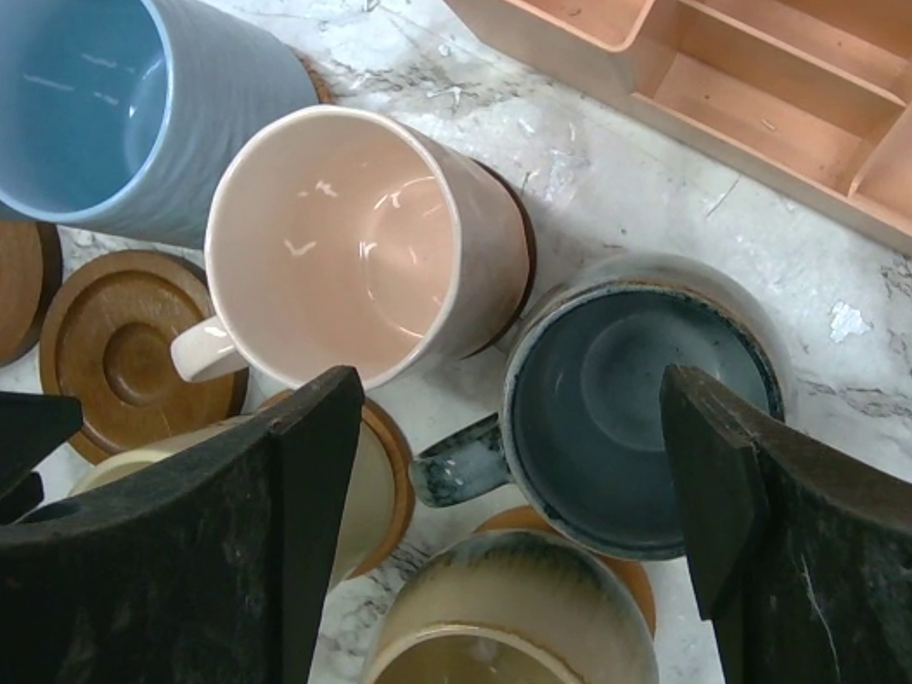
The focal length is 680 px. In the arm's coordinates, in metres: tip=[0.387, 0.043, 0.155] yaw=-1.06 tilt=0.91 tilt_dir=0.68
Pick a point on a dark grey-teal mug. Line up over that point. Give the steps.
Dark grey-teal mug: at (575, 433)
Spot straight below the gripper: (568, 350)
Error right in the image ≈ 0.001 m
Error up in the image ≈ -0.029 m
Image right, in the arm's axes = (cos(yaw), sin(yaw)) = (cos(-1.06), sin(-1.06)) = (0.489, -0.872)
Image up, in the arm's axes = (-sin(yaw), cos(yaw)) = (0.872, 0.489)
Move = error right × image right + error up × image up = 0.001 × (0.489, -0.872) + (-0.029) × (0.872, 0.489) = (-0.025, -0.015) m
New position = tip + move = (0.387, 0.043) + (-0.025, -0.015) = (0.362, 0.028) m
Length of the move = √((-0.025)² + (-0.015)²) = 0.029 m
Lined up to begin with (within 0.02 m)? 0.029 ≥ 0.02, so no
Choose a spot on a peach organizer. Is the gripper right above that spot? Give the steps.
Peach organizer: at (878, 64)
Spot straight below the gripper: (568, 350)
Error right in the image ≈ 0.110 m
Error up in the image ≈ 0.102 m
Image right, in the arm's axes = (cos(yaw), sin(yaw)) = (cos(-1.06), sin(-1.06)) = (0.489, -0.872)
Image up, in the arm's axes = (-sin(yaw), cos(yaw)) = (0.872, 0.489)
Move = error right × image right + error up × image up = 0.110 × (0.489, -0.872) + 0.102 × (0.872, 0.489) = (0.143, -0.046) m
New position = tip + move = (0.387, 0.043) + (0.143, -0.046) = (0.530, -0.003) m
Length of the move = √(0.143² + (-0.046)²) = 0.150 m
Lined up (within 0.02 m)? 0.150 ≥ 0.02, so no
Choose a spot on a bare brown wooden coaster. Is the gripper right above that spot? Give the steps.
Bare brown wooden coaster: at (116, 316)
Spot straight below the gripper: (568, 350)
Error right in the image ≈ -0.227 m
Error up in the image ≈ 0.012 m
Image right, in the arm's axes = (cos(yaw), sin(yaw)) = (cos(-1.06), sin(-1.06)) = (0.489, -0.872)
Image up, in the arm's axes = (-sin(yaw), cos(yaw)) = (0.872, 0.489)
Move = error right × image right + error up × image up = -0.227 × (0.489, -0.872) + 0.012 × (0.872, 0.489) = (-0.101, 0.204) m
New position = tip + move = (0.387, 0.043) + (-0.101, 0.204) = (0.286, 0.247) m
Length of the move = √((-0.101)² + 0.204²) = 0.228 m
Lined up (within 0.02 m)? 0.228 ≥ 0.02, so no
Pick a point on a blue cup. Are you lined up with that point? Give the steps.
Blue cup: at (128, 90)
Spot straight below the gripper: (568, 350)
Error right in the image ≈ -0.205 m
Error up in the image ≈ 0.114 m
Image right, in the arm's axes = (cos(yaw), sin(yaw)) = (cos(-1.06), sin(-1.06)) = (0.489, -0.872)
Image up, in the arm's axes = (-sin(yaw), cos(yaw)) = (0.872, 0.489)
Move = error right × image right + error up × image up = -0.205 × (0.489, -0.872) + 0.114 × (0.872, 0.489) = (-0.001, 0.235) m
New position = tip + move = (0.387, 0.043) + (-0.001, 0.235) = (0.386, 0.278) m
Length of the move = √((-0.001)² + 0.235²) = 0.235 m
Lined up (within 0.02 m)? 0.235 ≥ 0.02, so no
